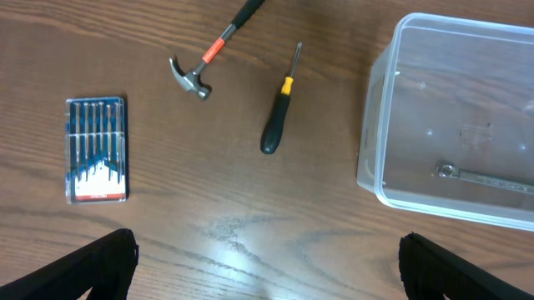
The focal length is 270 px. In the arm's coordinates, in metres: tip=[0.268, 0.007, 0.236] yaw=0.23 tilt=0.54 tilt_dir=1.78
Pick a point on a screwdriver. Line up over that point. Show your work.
Screwdriver: at (271, 137)
Spot straight below the gripper: (266, 192)
Gap right in the picture ≈ 0.006 m
Gap up in the picture ≈ 0.068 m
Picture right, in the arm's axes = (cos(yaw), sin(yaw)) = (cos(0.23), sin(0.23)) = (0.974, 0.228)
Picture up, in the arm's axes = (-sin(yaw), cos(yaw)) = (-0.228, 0.974)
Move = gap right × picture right + gap up × picture up = 0.006 × (0.974, 0.228) + 0.068 × (-0.228, 0.974) = (-0.010, 0.068) m
Target = tip + move = (0.268, 0.007) + (-0.010, 0.068) = (0.258, 0.075) m
Length of the move = √((-0.010)² + 0.068²) = 0.069 m
Lined up before moving (within 0.02 m)? 0.069 ≥ 0.02, so no
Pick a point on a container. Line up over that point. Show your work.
Container: at (449, 115)
Spot straight below the gripper: (266, 192)
Gap right in the picture ≈ 0.234 m
Gap up in the picture ≈ 0.099 m
Picture right, in the arm's axes = (cos(yaw), sin(yaw)) = (cos(0.23), sin(0.23)) = (0.974, 0.228)
Picture up, in the arm's axes = (-sin(yaw), cos(yaw)) = (-0.228, 0.974)
Move = gap right × picture right + gap up × picture up = 0.234 × (0.974, 0.228) + 0.099 × (-0.228, 0.974) = (0.205, 0.150) m
Target = tip + move = (0.268, 0.007) + (0.205, 0.150) = (0.473, 0.157) m
Length of the move = √(0.205² + 0.150²) = 0.254 m
Lined up before moving (within 0.02 m)? 0.254 ≥ 0.02, so no
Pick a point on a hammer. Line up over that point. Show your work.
Hammer: at (188, 79)
Spot straight below the gripper: (266, 192)
Gap right in the picture ≈ -0.100 m
Gap up in the picture ≈ 0.143 m
Picture right, in the arm's axes = (cos(yaw), sin(yaw)) = (cos(0.23), sin(0.23)) = (0.974, 0.228)
Picture up, in the arm's axes = (-sin(yaw), cos(yaw)) = (-0.228, 0.974)
Move = gap right × picture right + gap up × picture up = -0.100 × (0.974, 0.228) + 0.143 × (-0.228, 0.974) = (-0.130, 0.116) m
Target = tip + move = (0.268, 0.007) + (-0.130, 0.116) = (0.138, 0.123) m
Length of the move = √((-0.130)² + 0.116²) = 0.174 m
Lined up before moving (within 0.02 m)? 0.174 ≥ 0.02, so no
